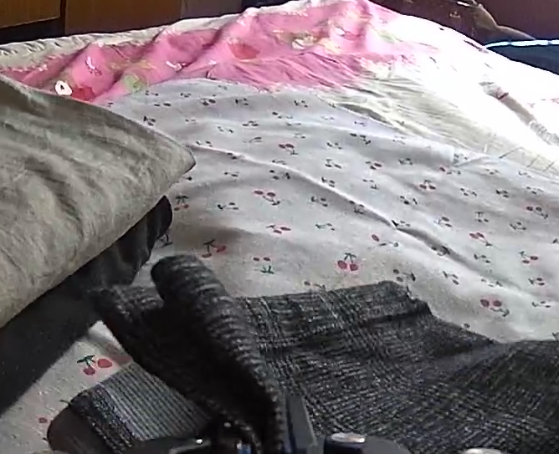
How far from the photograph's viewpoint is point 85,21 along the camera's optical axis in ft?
4.056

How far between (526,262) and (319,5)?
0.930m

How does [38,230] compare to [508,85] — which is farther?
[508,85]

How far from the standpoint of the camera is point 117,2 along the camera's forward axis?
128.5cm

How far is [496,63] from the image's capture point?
1.020 m

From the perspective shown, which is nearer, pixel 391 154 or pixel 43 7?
pixel 391 154

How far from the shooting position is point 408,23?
4.107 feet

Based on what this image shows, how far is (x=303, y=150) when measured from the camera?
1.553ft

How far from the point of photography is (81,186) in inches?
10.29

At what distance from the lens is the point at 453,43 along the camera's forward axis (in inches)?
46.56

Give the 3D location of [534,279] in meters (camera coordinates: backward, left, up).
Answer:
(-0.384, -0.167, -0.033)

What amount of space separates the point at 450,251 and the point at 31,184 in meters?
0.263

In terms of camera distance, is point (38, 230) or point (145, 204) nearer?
point (38, 230)

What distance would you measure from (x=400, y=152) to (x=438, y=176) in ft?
0.138

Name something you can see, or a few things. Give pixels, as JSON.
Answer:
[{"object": "dark pants", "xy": [433, 369]}]

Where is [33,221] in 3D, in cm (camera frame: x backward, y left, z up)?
(-23.2, 9.7, 0.3)

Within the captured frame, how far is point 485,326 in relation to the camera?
329mm

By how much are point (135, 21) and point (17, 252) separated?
124.2cm
